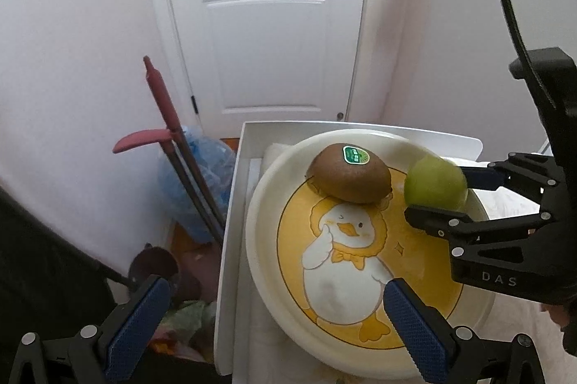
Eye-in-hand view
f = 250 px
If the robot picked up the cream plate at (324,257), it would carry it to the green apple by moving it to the right in the frame.
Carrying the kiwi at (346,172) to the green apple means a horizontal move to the right in the frame.
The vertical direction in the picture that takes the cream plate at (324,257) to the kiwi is up.
